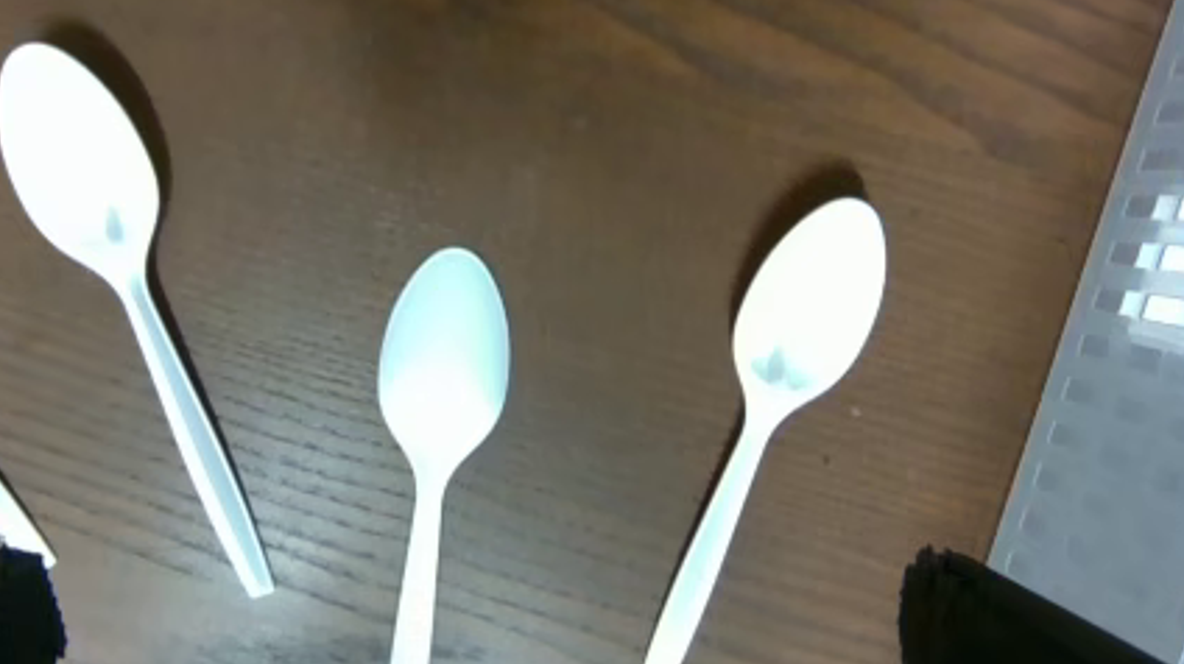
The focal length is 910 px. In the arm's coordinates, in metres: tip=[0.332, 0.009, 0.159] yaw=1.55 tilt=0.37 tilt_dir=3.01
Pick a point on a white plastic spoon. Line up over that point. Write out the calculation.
White plastic spoon: at (445, 347)
Going straight down, the gripper lands at: (437, 349)
Offset right in the image ≈ 0.003 m
Offset up in the image ≈ 0.001 m
Image right, in the arm's axes = (cos(yaw), sin(yaw)) = (cos(1.55), sin(1.55)) = (0.021, 1.000)
Image up, in the arm's axes = (-sin(yaw), cos(yaw)) = (-1.000, 0.021)
Move = offset right * image right + offset up * image up = 0.003 * (0.021, 1.000) + 0.001 * (-1.000, 0.021) = (-0.001, 0.003) m
New position = tip + move = (0.332, 0.009) + (-0.001, 0.003) = (0.331, 0.012) m
Distance to move = sqrt((-0.001)^2 + 0.003^2) = 0.003 m
Lined up before moving (within 0.02 m)? 0.003 < 0.02, so yes
